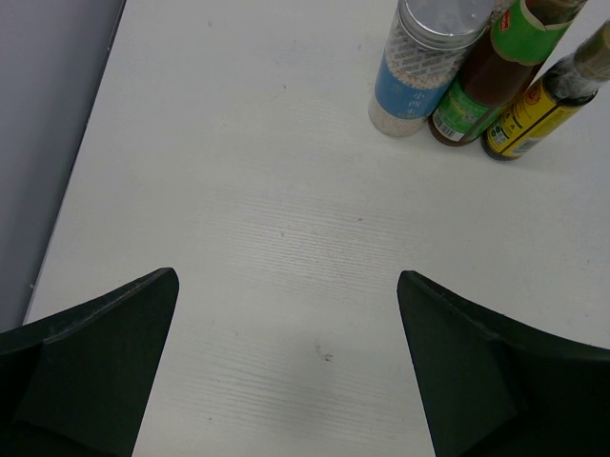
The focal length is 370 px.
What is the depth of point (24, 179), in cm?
37.5
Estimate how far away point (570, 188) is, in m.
0.347
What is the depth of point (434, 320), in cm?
10.9
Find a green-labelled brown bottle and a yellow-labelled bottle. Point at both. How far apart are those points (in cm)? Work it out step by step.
Green-labelled brown bottle: at (505, 61), depth ≈ 24.3 cm
Yellow-labelled bottle: at (573, 81), depth ≈ 24.3 cm
Difference in the image plane ≈ 4.6 cm
Depth difference = 24.3 - 24.3 = 0.0 cm
Straight-line distance = √(difference in the image plane² + depth difference²) = √(4.6² + 0.0²) = 4.6 cm
